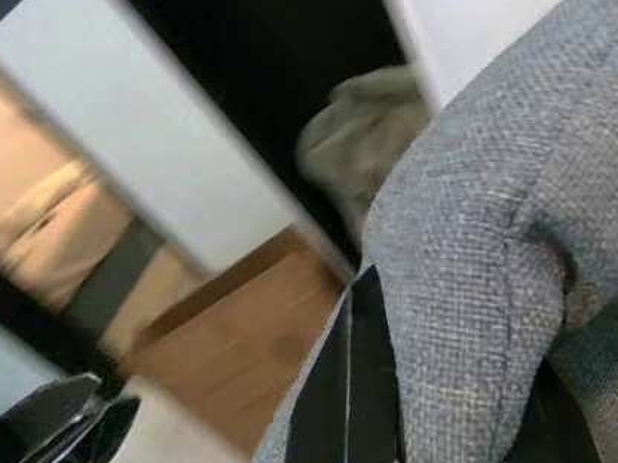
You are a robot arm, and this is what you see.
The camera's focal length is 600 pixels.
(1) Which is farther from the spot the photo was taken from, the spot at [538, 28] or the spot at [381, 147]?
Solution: the spot at [381, 147]
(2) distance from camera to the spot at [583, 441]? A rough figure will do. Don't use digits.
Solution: seven centimetres
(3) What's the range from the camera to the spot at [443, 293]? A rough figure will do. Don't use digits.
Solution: seven centimetres
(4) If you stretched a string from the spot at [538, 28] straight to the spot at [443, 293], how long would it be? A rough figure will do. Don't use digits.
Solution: four centimetres
